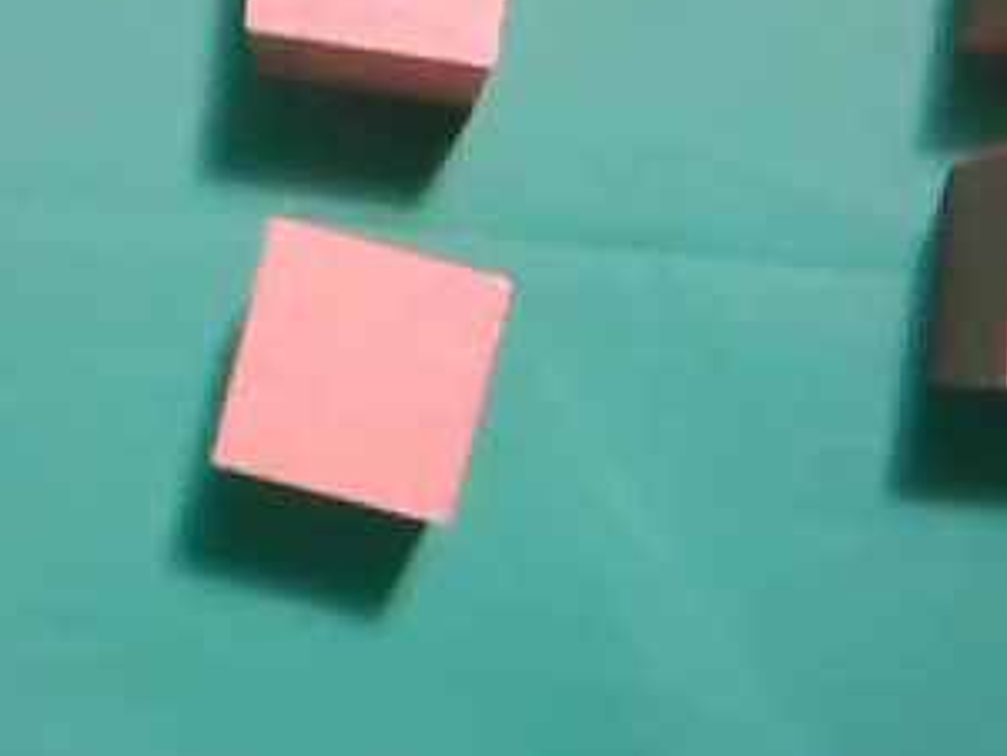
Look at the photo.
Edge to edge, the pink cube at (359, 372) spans 3 centimetres.
